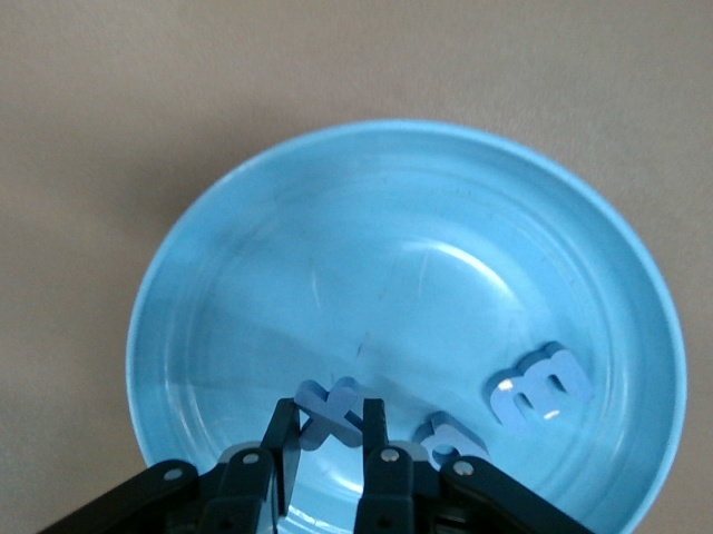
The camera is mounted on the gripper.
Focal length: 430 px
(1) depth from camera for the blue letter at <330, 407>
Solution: Approximately 14.8 cm.
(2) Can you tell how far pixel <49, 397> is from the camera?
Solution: That's 19.2 cm.
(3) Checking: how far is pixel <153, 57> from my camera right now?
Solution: I'd estimate 15.7 cm.
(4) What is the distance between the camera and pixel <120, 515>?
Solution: Maybe 9.4 cm.
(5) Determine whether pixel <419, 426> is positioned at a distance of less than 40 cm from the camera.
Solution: yes
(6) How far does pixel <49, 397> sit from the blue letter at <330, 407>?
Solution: Somewhere around 13.7 cm.
